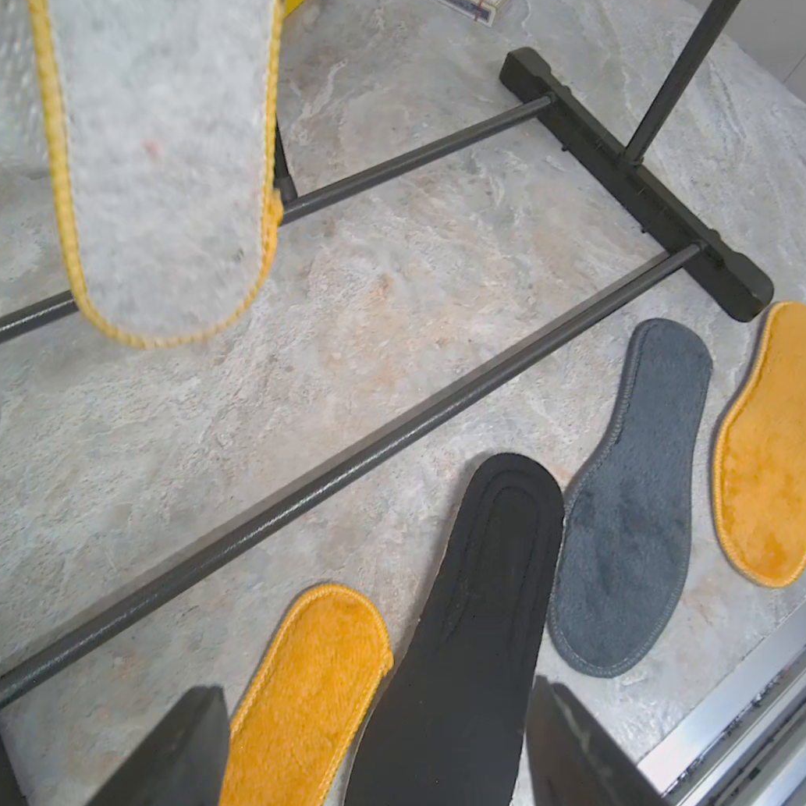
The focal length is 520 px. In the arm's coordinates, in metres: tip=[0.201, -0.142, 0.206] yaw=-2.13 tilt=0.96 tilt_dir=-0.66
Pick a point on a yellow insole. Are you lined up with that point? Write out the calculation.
Yellow insole: at (768, 454)
Spot straight below the gripper: (326, 700)
Offset right in the picture ≈ 0.302 m
Offset up in the picture ≈ 0.139 m
Picture right, in the arm's axes = (cos(yaw), sin(yaw)) = (cos(-2.13), sin(-2.13)) = (-0.531, -0.848)
Picture up, in the arm's axes = (-sin(yaw), cos(yaw)) = (0.848, -0.531)
Move = offset right × picture right + offset up × picture up = 0.302 × (-0.531, -0.848) + 0.139 × (0.848, -0.531) = (-0.042, -0.330) m
Goal = tip + move = (0.201, -0.142) + (-0.042, -0.330) = (0.159, -0.472) m
Distance to move = √((-0.042)² + (-0.330)²) = 0.333 m
Lined up (within 0.02 m)? 0.333 ≥ 0.02, so no
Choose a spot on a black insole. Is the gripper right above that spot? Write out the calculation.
Black insole: at (440, 740)
Spot straight below the gripper: (326, 700)
Offset right in the picture ≈ 0.058 m
Offset up in the picture ≈ -0.018 m
Picture right, in the arm's axes = (cos(yaw), sin(yaw)) = (cos(-2.13), sin(-2.13)) = (-0.531, -0.848)
Picture up, in the arm's axes = (-sin(yaw), cos(yaw)) = (0.848, -0.531)
Move = offset right × picture right + offset up × picture up = 0.058 × (-0.531, -0.848) + (-0.018) × (0.848, -0.531) = (-0.046, -0.040) m
Goal = tip + move = (0.201, -0.142) + (-0.046, -0.040) = (0.155, -0.182) m
Distance to move = √((-0.046)² + (-0.040)²) = 0.061 m
Lined up (within 0.02 m)? 0.061 ≥ 0.02, so no
